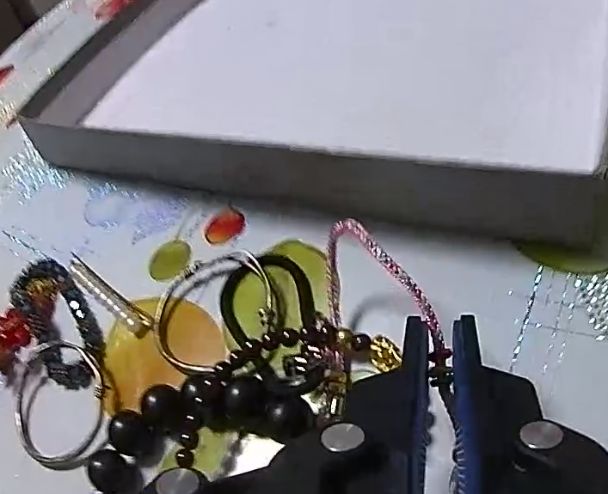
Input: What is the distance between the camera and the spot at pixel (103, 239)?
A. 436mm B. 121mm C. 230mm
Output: C.
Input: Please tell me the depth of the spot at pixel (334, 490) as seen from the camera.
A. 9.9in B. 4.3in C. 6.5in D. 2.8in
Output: D.
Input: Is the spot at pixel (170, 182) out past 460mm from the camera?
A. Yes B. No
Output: B.
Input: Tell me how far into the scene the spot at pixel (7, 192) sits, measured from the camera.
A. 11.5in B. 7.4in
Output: A.
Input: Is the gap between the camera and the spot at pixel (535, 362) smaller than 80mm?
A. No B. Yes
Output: A.
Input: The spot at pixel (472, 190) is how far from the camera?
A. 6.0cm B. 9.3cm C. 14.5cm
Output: C.
